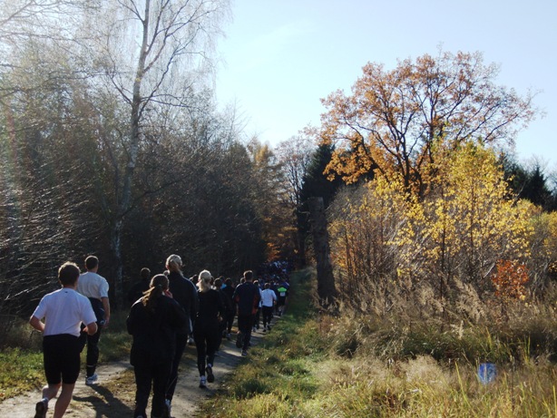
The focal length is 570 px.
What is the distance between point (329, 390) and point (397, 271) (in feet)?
26.5

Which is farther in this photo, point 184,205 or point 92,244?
point 184,205

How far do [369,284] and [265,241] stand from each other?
31593 mm

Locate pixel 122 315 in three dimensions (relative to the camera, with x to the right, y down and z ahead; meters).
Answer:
(-5.11, 3.51, 18.81)

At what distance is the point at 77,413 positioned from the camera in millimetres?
7066

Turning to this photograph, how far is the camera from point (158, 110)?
80.7 feet

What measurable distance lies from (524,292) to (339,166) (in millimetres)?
23364

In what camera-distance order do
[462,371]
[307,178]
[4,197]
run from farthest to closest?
[307,178] → [4,197] → [462,371]

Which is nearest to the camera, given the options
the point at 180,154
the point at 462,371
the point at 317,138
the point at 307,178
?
the point at 462,371

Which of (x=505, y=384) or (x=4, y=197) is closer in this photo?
(x=505, y=384)

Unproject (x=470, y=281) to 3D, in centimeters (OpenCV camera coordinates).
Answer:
(447, 169, 1336)

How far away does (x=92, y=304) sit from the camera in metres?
8.59

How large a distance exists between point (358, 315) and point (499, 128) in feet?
78.6

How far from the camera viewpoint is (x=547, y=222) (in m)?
26.8

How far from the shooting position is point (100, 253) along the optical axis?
71.2 ft

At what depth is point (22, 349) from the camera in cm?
1172

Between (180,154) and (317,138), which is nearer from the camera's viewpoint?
(180,154)

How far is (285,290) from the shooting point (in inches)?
1179

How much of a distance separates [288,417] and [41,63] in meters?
9.08

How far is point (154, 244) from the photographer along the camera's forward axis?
965 inches

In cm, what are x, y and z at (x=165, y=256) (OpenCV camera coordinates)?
(-488, 204, 2477)

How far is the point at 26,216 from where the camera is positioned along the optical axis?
1274cm

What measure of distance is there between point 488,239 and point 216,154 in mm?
17662
